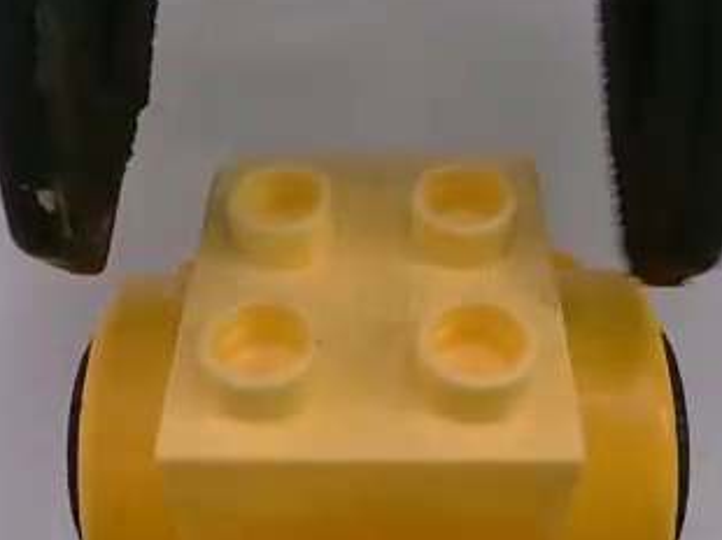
Question: Find the distance between the point at x=329, y=503 and the point at x=66, y=133. (in cm)
Answer: Looks like 3.6 cm.

Question: Kindly provide the distance between the yellow car seen at x=373, y=496 and the point at x=199, y=343. (in cm)
Answer: 1.9 cm

Question: Can you tell how far the yellow car seen at x=373, y=496 is from the camera in cm?
Answer: Close to 7.2 cm.

Question: From the camera, how far is the point at x=555, y=501 in cm?
Answer: That's 7.3 cm.

Question: which is nearer, the point at x=343, y=77 or the point at x=150, y=345
Answer: the point at x=150, y=345

Question: Depth of the point at x=80, y=75 from the viewer in cm?
Answer: Somewhere near 7.3 cm.

Question: distance from camera to the point at x=66, y=133 in cm?
Answer: About 7.3 cm from the camera.

